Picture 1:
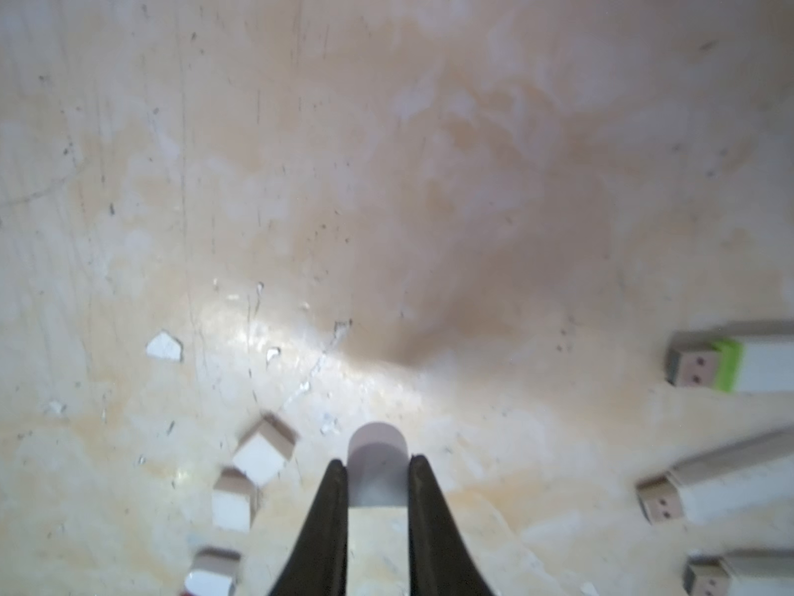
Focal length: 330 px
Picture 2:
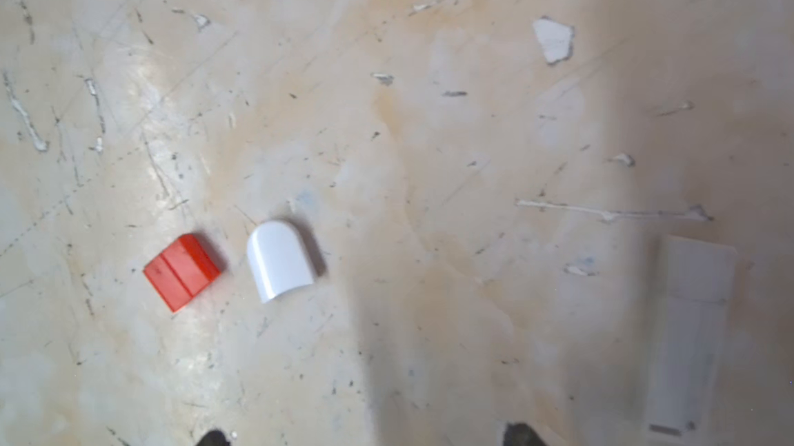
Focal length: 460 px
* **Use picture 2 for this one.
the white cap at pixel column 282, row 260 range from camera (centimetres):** 13.8
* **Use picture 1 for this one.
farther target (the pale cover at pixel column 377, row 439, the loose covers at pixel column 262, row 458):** loose covers
